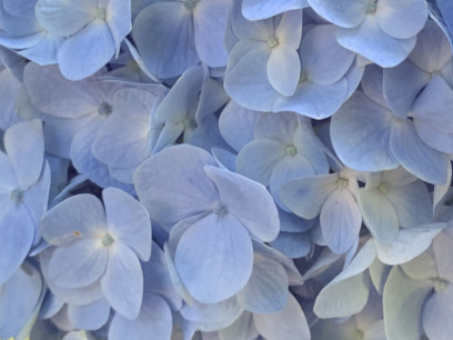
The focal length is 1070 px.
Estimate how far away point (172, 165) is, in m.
0.214
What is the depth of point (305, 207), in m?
0.217
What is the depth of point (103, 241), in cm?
22.5
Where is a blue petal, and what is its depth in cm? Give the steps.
Location: (213, 257)
Endpoints: (204, 300), (224, 216)
Span in the image = √((224 − 204)² + (300 − 216)²) = 86 px
Physical span ≈ 1.8 cm
Distance from the camera = focal length × physical span / span in the image = 1070 × 1.8 / 86 = 22.4 cm
